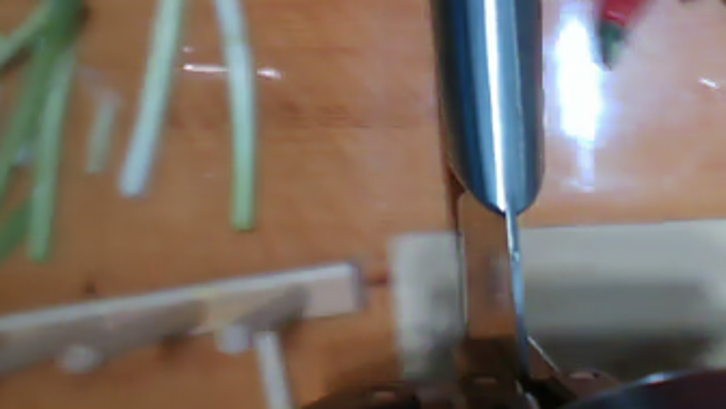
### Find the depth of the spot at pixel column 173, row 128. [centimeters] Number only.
40.2

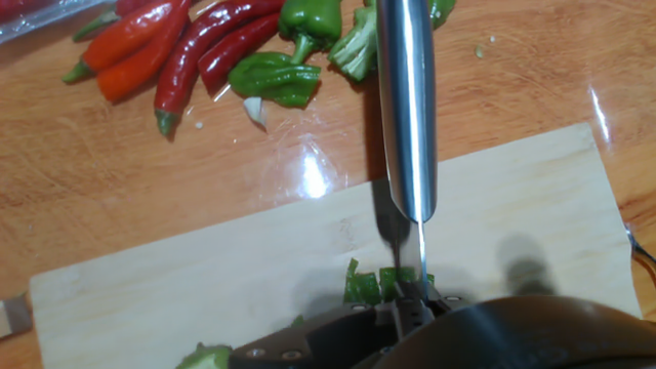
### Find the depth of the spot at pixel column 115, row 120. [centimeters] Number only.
28.6

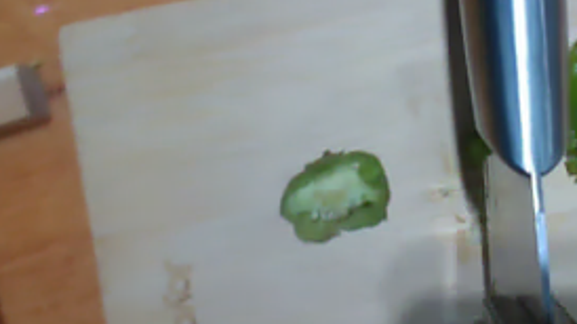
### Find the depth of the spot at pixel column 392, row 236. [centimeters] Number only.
31.0

